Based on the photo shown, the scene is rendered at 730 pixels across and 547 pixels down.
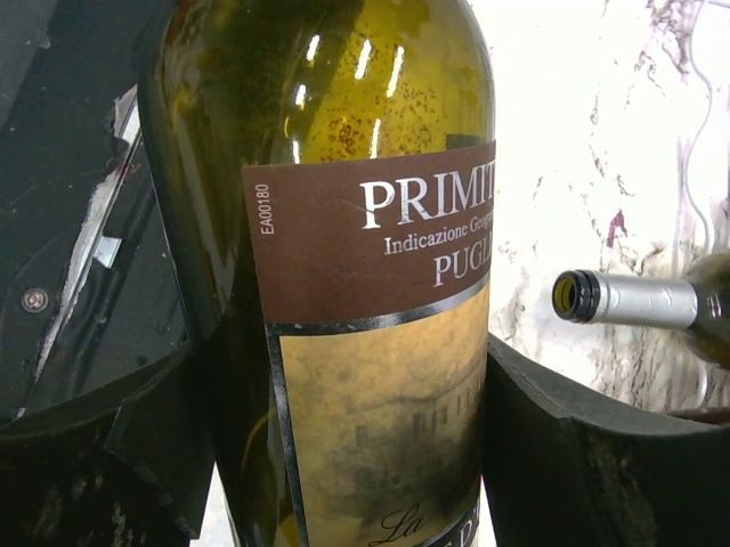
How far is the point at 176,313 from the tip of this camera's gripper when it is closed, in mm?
137

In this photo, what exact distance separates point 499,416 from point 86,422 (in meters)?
0.085

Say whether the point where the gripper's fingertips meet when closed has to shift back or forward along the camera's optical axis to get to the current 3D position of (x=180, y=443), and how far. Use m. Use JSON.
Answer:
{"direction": "back", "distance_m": 0.049}

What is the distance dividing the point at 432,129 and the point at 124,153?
225 mm

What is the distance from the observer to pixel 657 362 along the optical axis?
29.3cm

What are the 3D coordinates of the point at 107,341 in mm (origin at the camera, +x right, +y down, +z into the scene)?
(-139, 34, 236)

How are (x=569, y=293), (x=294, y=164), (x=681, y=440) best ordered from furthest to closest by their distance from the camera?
(x=569, y=293) → (x=294, y=164) → (x=681, y=440)

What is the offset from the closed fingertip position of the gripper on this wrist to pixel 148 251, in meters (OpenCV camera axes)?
(-0.114, -0.033, 0.094)

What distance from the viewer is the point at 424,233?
75 millimetres

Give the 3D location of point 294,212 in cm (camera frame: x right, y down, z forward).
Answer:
(-1.1, -1.0, 6.9)

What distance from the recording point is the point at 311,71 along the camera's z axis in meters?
0.067

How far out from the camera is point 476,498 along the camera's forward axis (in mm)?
111

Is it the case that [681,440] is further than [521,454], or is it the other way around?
[521,454]

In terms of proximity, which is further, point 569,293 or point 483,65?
point 569,293

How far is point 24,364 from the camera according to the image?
0.225 metres

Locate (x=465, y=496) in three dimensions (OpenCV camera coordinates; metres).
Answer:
(0.023, 0.051, 0.104)

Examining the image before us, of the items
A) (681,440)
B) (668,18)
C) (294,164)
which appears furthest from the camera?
(668,18)

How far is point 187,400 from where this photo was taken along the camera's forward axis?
0.344 ft

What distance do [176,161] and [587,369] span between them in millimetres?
281

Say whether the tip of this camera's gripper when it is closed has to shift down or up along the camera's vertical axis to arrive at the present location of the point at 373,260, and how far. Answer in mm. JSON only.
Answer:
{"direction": "up", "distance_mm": 22}

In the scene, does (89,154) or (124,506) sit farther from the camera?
(89,154)

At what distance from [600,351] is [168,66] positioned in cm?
29.2

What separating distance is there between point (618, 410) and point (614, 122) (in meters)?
0.286

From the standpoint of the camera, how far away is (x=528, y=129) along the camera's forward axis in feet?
0.943

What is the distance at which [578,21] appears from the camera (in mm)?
300

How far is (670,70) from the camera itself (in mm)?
310

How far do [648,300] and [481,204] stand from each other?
0.195 m
